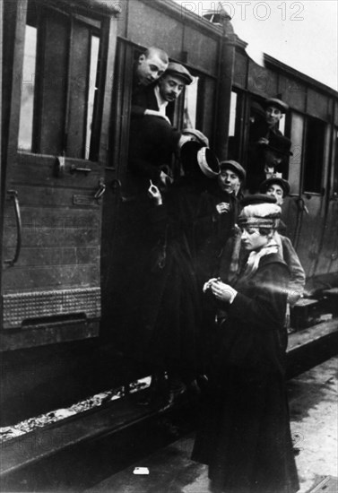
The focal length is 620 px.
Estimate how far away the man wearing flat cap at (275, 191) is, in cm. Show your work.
Edges: (264, 181), (287, 196)
Real span: about 26.3 cm
Span in pixels = sqrt((287 - 264)^2 + (196 - 181)^2) = 27 px
Distance from the camera = focal length * real span / span in pixels = 620 * 26.3 / 27 = 603.9 cm
